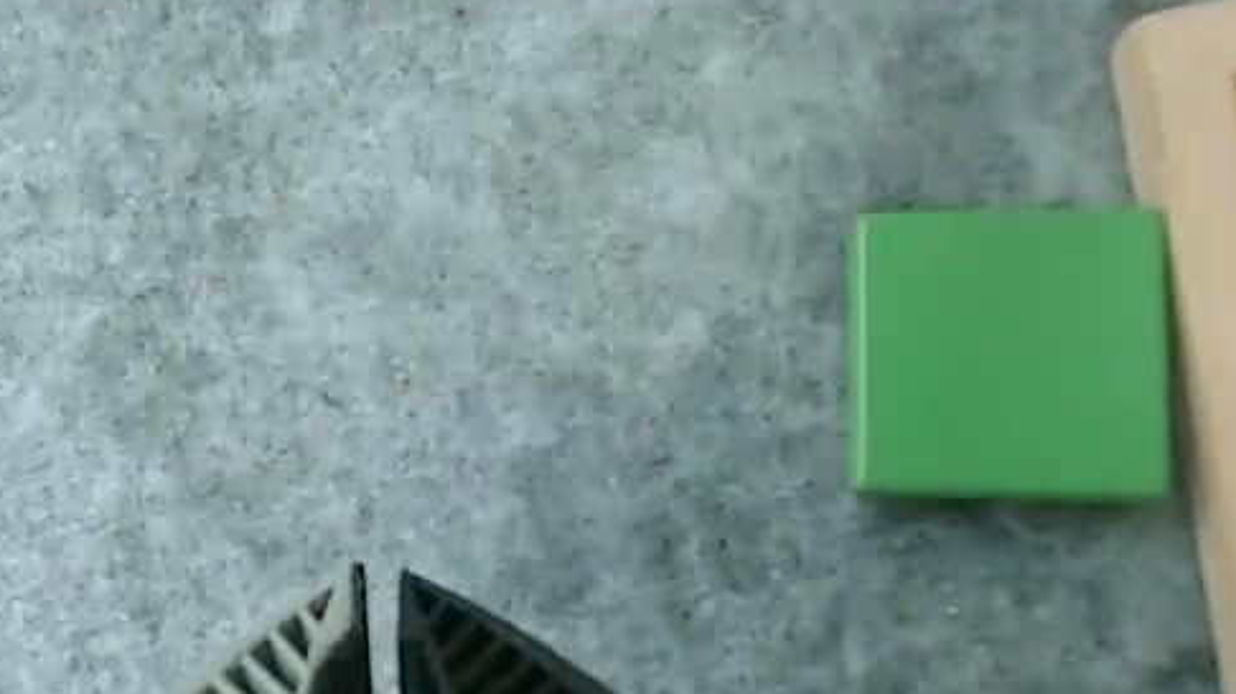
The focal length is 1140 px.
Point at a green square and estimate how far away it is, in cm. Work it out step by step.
Pixel: (1008, 352)
Edge pixels: (1008, 213), (1012, 498)
Apparent span = sqrt((1012 - 1008)^2 + (498 - 213)^2) = 285 px
True span ≈ 3.3 cm
Depth = focal length * true span / apparent span = 1140 * 3.3 / 285 = 13.2 cm
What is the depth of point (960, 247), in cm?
13.4
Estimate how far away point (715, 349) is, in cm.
14.5
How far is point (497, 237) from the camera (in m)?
0.152
